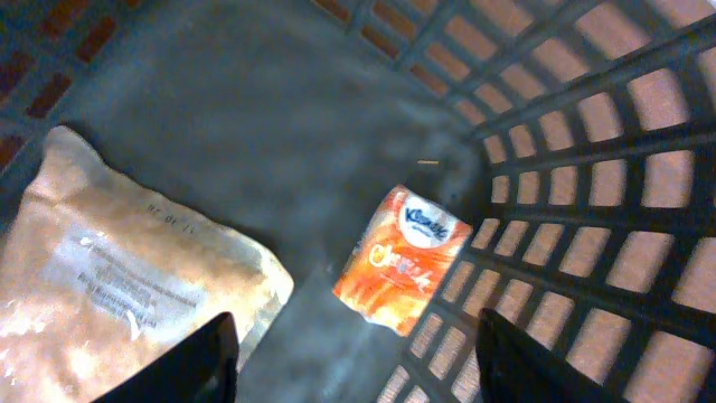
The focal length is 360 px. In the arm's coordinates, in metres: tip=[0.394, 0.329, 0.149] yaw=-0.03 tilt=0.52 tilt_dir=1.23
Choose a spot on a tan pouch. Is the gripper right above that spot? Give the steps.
Tan pouch: pixel (124, 281)
Going straight down, the gripper lands at: (320, 265)
Gap right in the image: about -0.101 m
Gap up in the image: about -0.004 m
Image right, in the arm's axes = (cos(yaw), sin(yaw)) = (cos(-0.03), sin(-0.03)) = (1.000, -0.030)
Image up, in the arm's axes = (-sin(yaw), cos(yaw)) = (0.030, 1.000)
Move = gap right * image right + gap up * image up = -0.101 * (1.000, -0.030) + (-0.004) * (0.030, 1.000) = (-0.101, -0.001) m
New position = tip + move = (0.394, 0.329) + (-0.101, -0.001) = (0.293, 0.328) m
Length of the move = sqrt((-0.101)^2 + (-0.001)^2) = 0.101 m
Lined up (within 0.02 m)? 0.101 >= 0.02, so no
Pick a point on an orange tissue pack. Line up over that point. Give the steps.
Orange tissue pack: pixel (405, 260)
Going straight down, the gripper lands at: (320, 265)
Gap right in the image: about 0.047 m
Gap up in the image: about 0.005 m
Image right, in the arm's axes = (cos(yaw), sin(yaw)) = (cos(-0.03), sin(-0.03)) = (1.000, -0.030)
Image up, in the arm's axes = (-sin(yaw), cos(yaw)) = (0.030, 1.000)
Move = gap right * image right + gap up * image up = 0.047 * (1.000, -0.030) + 0.005 * (0.030, 1.000) = (0.047, 0.004) m
New position = tip + move = (0.394, 0.329) + (0.047, 0.004) = (0.441, 0.333) m
Length of the move = sqrt(0.047^2 + 0.004^2) = 0.047 m
Lined up before moving (within 0.02 m)? 0.047 >= 0.02, so no
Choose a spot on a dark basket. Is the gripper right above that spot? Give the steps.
Dark basket: pixel (281, 124)
Going straight down, the gripper lands at: (320, 265)
Gap right in the image: about -0.025 m
Gap up in the image: about 0.085 m
Image right, in the arm's axes = (cos(yaw), sin(yaw)) = (cos(-0.03), sin(-0.03)) = (1.000, -0.030)
Image up, in the arm's axes = (-sin(yaw), cos(yaw)) = (0.030, 1.000)
Move = gap right * image right + gap up * image up = -0.025 * (1.000, -0.030) + 0.085 * (0.030, 1.000) = (-0.022, 0.086) m
New position = tip + move = (0.394, 0.329) + (-0.022, 0.086) = (0.372, 0.415) m
Length of the move = sqrt((-0.022)^2 + 0.086^2) = 0.089 m
Lined up (within 0.02 m)? 0.089 >= 0.02, so no
